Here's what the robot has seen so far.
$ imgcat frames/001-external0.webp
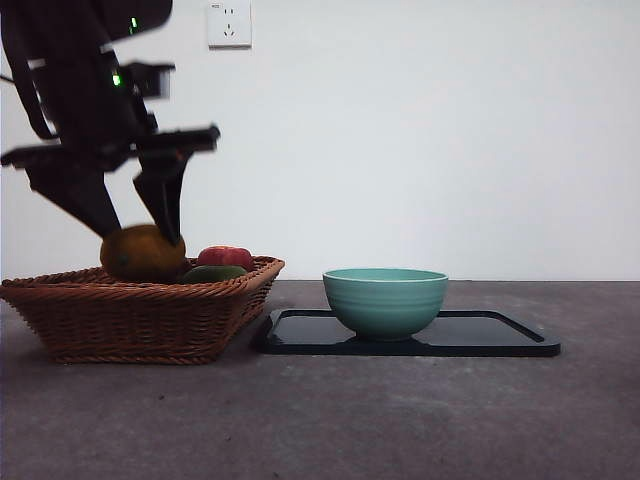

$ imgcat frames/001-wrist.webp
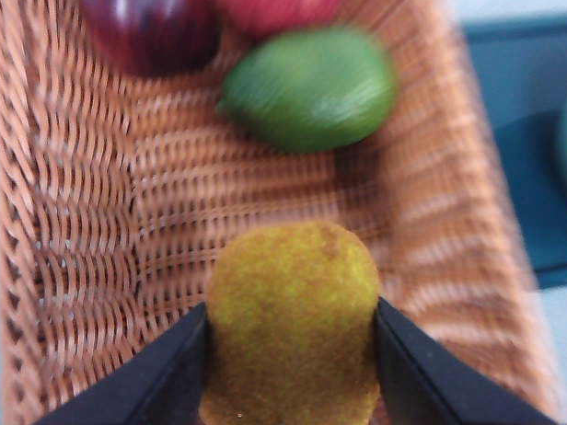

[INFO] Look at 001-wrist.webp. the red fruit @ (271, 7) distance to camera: 19.0 centimetres
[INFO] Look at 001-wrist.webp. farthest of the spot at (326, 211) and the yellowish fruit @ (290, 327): The spot at (326, 211)
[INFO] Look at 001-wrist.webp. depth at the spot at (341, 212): 22.3 centimetres
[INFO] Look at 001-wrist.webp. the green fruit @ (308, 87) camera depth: 18.7 centimetres
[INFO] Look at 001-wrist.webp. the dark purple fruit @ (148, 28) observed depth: 18.8 centimetres
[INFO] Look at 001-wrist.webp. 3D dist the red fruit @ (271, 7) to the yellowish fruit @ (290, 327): 15.0 centimetres
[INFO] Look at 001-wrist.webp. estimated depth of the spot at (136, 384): 8.1 centimetres
